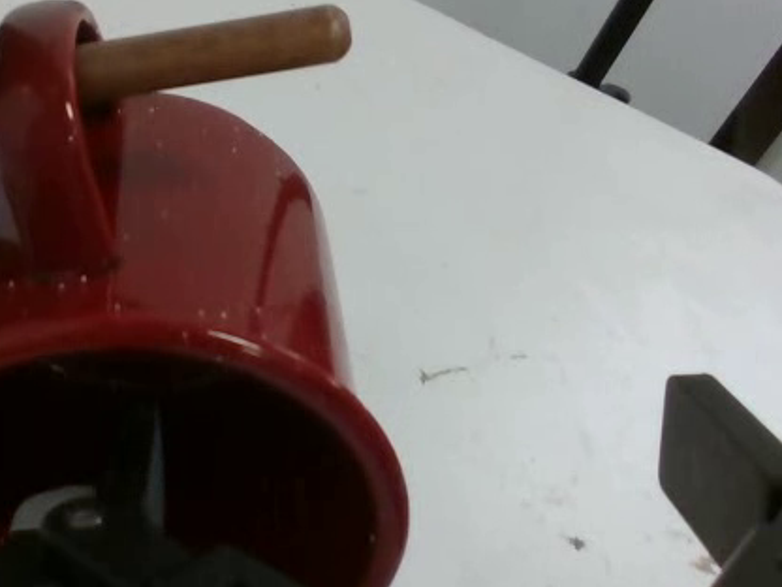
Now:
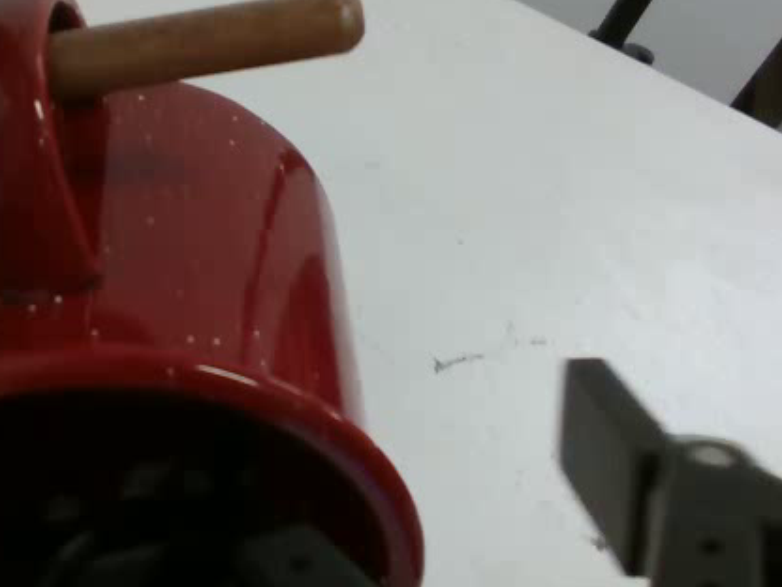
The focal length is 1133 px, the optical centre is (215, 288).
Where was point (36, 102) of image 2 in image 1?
[67, 104]
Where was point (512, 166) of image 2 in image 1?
[494, 194]
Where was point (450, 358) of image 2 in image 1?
[435, 370]
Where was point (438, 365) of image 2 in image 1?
[424, 377]
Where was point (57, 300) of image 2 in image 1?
[83, 279]
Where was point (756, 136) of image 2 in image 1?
[734, 173]
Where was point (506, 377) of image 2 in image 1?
[489, 388]
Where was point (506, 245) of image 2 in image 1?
[489, 267]
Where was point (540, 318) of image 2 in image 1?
[521, 335]
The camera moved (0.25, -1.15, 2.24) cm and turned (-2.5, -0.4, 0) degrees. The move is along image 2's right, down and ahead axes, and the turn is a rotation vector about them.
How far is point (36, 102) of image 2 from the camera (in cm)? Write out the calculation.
Same point in image 1: (67, 104)
Lens distortion: small
Corrected for the turn = (67, 104) rotated by (2.5, 0.4, 0) degrees = (74, 53)
Disparity in y = 53 - 102 = -49 px
Pixels from centre = 53 - 288 = -235 px
Depth = (focal length * move down - pixels from centre * move ahead) / disparity = (1133 * (-1.15) - (-235) * 2.24) / (-49) = (-1302.95 - (-526.4)) / (-49) = -776.55 / (-49) = 15.8 cm
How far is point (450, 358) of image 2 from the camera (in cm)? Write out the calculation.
Same point in image 1: (435, 370)
Lens distortion: small
Corrected for the turn = (435, 370) rotated by (2.5, 0.4, 0) degrees = (443, 321)
Disparity in y = 321 - 358 = -37 px
Pixels from centre = 321 - 288 = 33 px
Depth = (focal length * move down - pixels from centre * move ahead) / disparity = (1133 * (-1.15) - 33 * 2.24) / (-37) = (-1302.95 - 73.92) / (-37) = -1376.87 / (-37) = 37.2 cm
